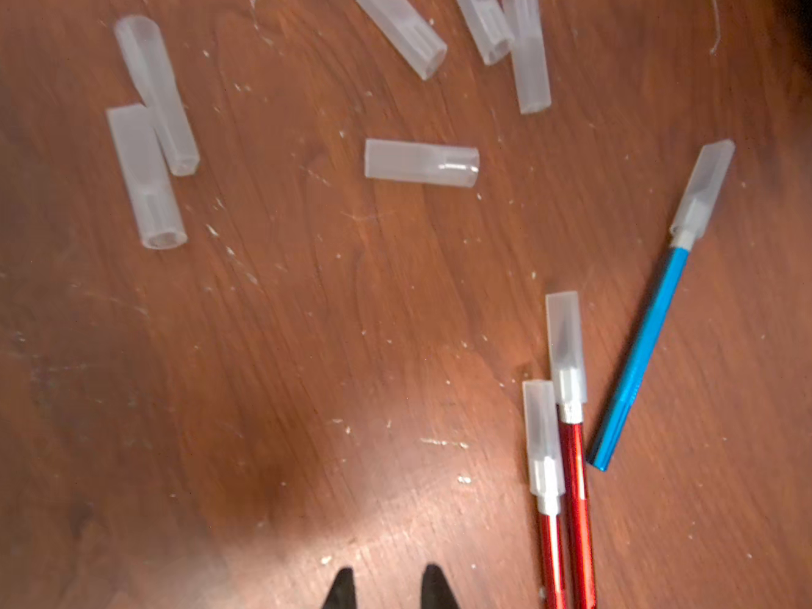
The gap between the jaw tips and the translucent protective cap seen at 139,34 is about 7in.
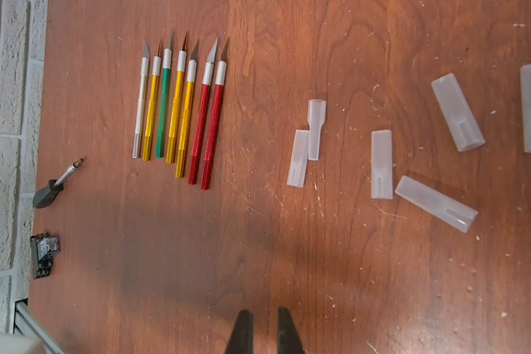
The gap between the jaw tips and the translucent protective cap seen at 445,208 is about 5in.
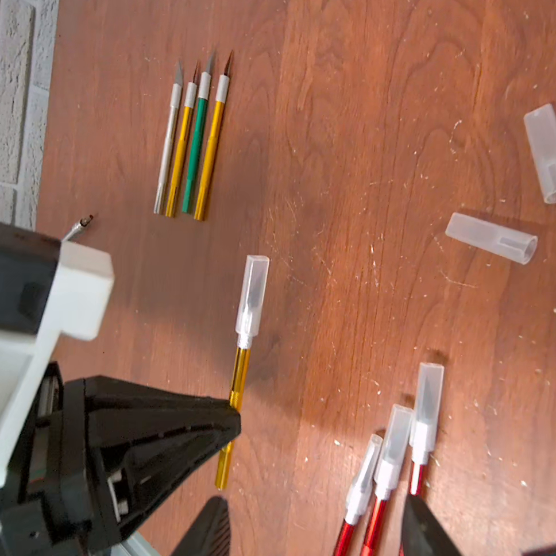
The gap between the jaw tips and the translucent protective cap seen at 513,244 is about 5in.
